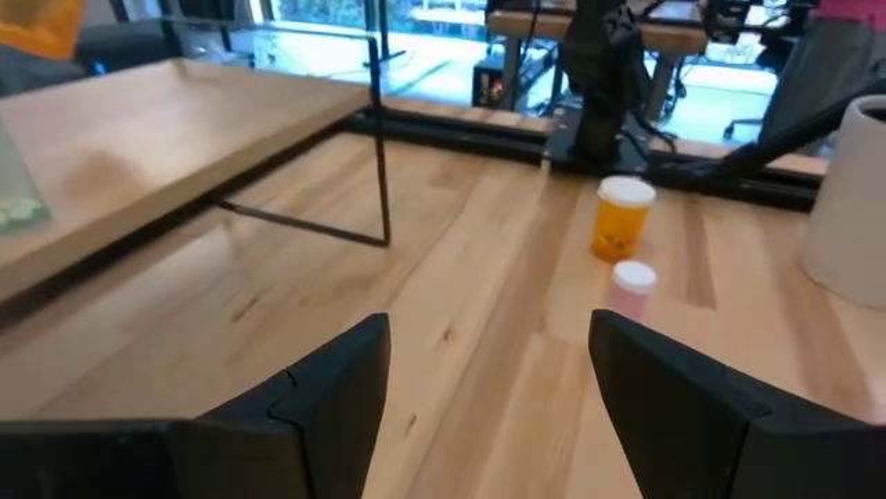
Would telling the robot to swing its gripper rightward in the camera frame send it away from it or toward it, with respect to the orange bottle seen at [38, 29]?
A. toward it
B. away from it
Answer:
B
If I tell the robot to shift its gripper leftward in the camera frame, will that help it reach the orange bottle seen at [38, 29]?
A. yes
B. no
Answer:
A
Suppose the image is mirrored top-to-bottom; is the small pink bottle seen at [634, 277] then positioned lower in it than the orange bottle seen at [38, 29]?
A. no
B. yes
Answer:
A
